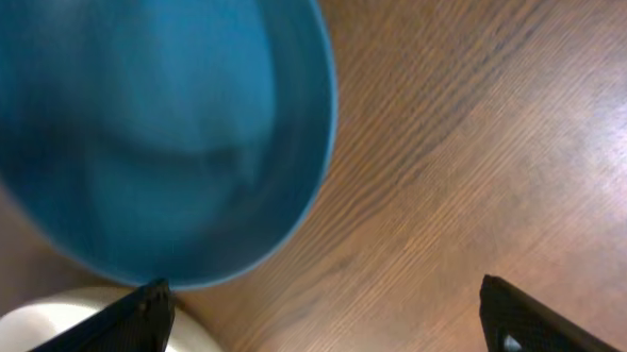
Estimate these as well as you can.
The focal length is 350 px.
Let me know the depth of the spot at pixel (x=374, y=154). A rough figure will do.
about 20cm
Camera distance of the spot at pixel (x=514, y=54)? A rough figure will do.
about 17cm
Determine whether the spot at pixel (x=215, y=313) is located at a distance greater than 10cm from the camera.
yes
